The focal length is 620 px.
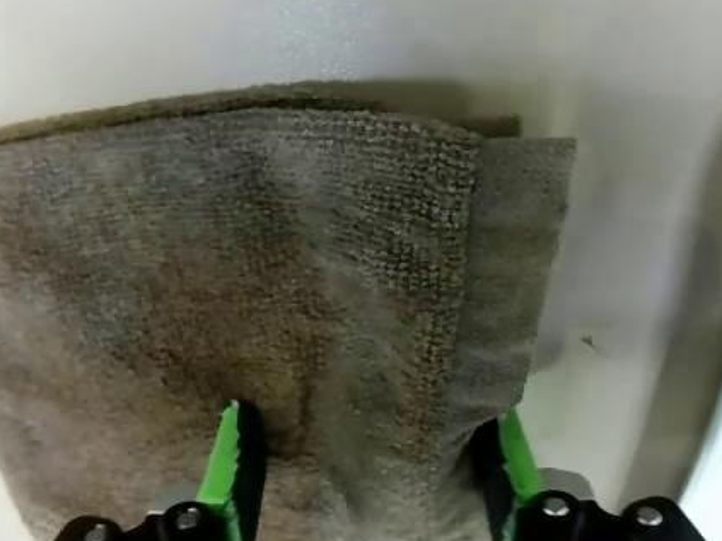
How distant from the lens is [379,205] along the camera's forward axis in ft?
0.372

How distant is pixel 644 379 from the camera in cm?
14.9

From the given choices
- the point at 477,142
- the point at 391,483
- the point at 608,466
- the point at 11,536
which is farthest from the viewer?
the point at 11,536

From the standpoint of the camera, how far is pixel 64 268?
0.441 ft

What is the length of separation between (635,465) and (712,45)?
11.6cm

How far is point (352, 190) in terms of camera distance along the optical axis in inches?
4.49

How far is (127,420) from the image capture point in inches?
5.84

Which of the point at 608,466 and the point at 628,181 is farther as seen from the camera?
the point at 608,466

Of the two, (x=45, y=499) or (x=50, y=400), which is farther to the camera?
(x=45, y=499)

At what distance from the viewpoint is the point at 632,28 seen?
110 millimetres

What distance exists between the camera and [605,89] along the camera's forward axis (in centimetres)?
11.6

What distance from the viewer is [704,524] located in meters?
0.173

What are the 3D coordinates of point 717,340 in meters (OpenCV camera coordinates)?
(0.092, 0.019, 0.142)

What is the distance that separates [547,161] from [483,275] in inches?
0.97

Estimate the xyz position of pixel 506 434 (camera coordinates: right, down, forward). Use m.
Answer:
(0.030, 0.034, 0.124)

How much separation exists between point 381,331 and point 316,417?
30 mm

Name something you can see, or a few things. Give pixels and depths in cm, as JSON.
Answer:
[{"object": "cloth", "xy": [195, 268], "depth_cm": 13.0}]

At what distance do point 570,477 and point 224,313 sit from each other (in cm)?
7.9
